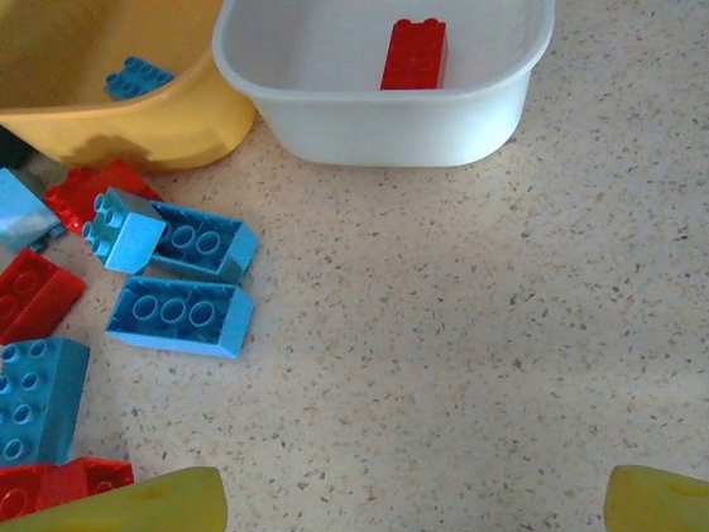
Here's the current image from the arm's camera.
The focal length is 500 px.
> What's the actual width across the light blue lego located at 124,233, in centimeters? Round it. Answer in a sentence.
I'd estimate 3 centimeters.
> How far should the jaws open to grab the blue brick located at 190,316, in centimeters? Round it. Tell me briefly.
3 centimeters wide.
> Depth of the red lego located at 417,51 from the viewer, in centimeters? Round it. Answer in a sentence.
The camera is 28 centimeters from the red lego located at 417,51.
> what length is the blue brick located at 190,316
(in centimeters) Round it. Tell me briefly.
Approximately 7 centimeters.
> Where along the depth axis is the light blue lego located at 124,233, counting from the camera, in centimeters? Round it. Tell me briefly.
Close to 24 centimeters.
> How far would I have to move to get from the yellow tub located at 63,44 to the light blue lego located at 124,233 in a straight line, in centimeters? Round it. Tell me briefly.
~20 centimeters
